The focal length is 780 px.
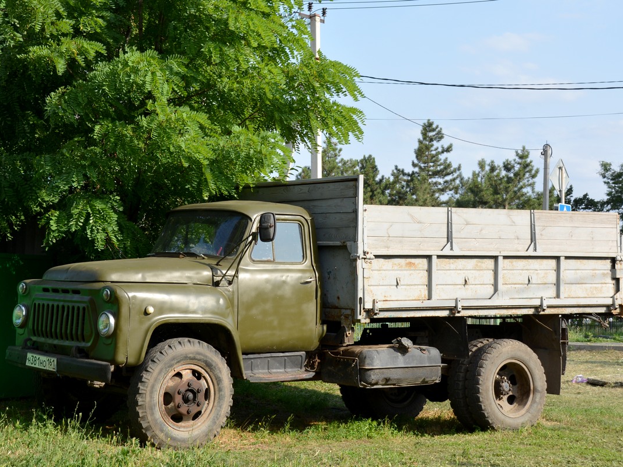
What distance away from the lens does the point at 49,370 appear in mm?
6981

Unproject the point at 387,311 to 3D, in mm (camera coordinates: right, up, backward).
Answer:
(791, -812, -8148)

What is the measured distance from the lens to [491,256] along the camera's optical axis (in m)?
8.82

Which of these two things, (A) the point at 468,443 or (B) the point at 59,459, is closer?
(B) the point at 59,459

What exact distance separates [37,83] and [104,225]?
6.64 feet

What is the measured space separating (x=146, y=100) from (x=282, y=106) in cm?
181

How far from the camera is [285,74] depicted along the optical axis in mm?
9758

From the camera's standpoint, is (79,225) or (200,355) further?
(79,225)

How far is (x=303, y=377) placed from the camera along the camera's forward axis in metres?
8.09

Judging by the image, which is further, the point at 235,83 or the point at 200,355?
the point at 235,83

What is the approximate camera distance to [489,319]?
9859mm

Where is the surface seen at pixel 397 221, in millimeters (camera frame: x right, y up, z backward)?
(917, 127, -8297)

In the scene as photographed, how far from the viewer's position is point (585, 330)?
81.6ft

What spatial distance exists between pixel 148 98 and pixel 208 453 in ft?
14.1

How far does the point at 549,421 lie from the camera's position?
9.32 metres

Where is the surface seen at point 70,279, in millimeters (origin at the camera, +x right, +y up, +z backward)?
(-2219, -422, -7200)

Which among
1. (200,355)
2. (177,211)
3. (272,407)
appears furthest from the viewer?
(272,407)

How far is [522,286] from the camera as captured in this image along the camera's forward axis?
9023mm

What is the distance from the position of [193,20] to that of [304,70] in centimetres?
147

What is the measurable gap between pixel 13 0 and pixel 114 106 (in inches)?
59.0

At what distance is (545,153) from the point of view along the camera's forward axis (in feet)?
75.0

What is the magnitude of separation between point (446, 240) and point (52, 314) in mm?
4179

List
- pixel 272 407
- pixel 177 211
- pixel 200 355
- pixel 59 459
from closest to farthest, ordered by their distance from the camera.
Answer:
pixel 59 459 < pixel 200 355 < pixel 177 211 < pixel 272 407
